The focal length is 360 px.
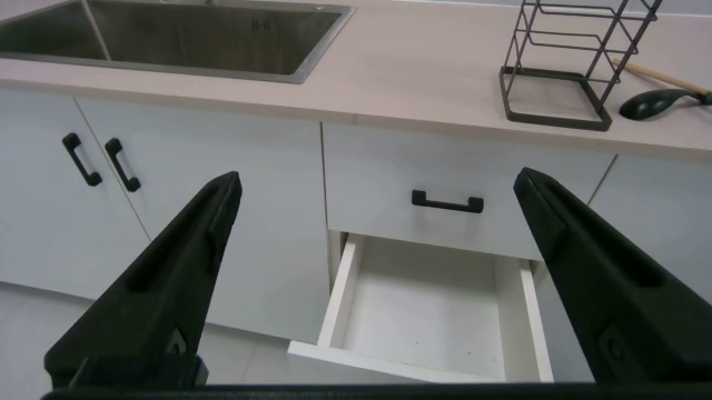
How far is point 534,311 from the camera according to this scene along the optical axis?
22.62 inches

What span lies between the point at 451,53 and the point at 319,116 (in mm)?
306

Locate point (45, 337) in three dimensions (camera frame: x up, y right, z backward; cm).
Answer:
(-37.0, -88.3, -101.8)

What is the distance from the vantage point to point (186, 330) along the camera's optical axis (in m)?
0.085

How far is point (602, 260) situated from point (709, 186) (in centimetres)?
53.6

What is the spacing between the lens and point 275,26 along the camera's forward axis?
0.842 m

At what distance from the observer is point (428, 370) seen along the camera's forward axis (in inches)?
18.44

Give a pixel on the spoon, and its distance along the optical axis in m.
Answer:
[656,103], 0.450 m

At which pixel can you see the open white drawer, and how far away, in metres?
[429,305], 0.728 metres

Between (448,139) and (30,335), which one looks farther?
(30,335)

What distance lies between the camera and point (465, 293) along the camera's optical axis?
74.9cm

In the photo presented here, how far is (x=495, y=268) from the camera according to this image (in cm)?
77.8

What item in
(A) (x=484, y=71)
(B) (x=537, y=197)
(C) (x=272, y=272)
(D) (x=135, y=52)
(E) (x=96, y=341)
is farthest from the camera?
(D) (x=135, y=52)

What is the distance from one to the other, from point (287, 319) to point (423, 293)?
0.333 metres

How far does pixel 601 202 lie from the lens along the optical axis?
1.637 ft

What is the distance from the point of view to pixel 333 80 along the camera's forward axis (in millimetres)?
535

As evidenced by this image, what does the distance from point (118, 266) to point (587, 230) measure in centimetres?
98.1

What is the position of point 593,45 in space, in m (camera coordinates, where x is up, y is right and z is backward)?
(0.312, 0.458, -0.687)

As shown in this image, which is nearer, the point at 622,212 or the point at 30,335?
the point at 622,212
